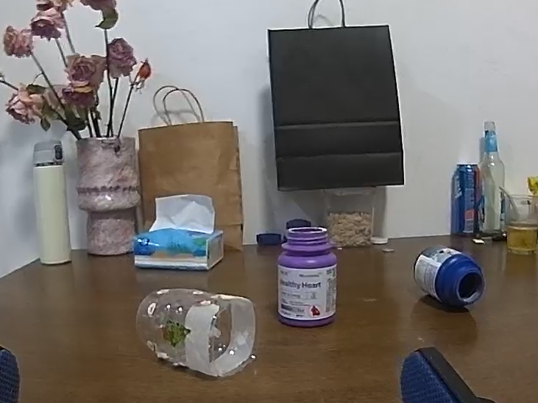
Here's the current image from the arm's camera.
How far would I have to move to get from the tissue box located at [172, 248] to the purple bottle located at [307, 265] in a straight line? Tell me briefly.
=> approx 34.2 cm
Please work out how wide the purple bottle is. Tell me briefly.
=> 6.1 cm wide.
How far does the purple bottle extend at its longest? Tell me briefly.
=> My estimate is 10.4 cm.
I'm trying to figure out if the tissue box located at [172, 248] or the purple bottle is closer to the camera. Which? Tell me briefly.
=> Closer: the purple bottle
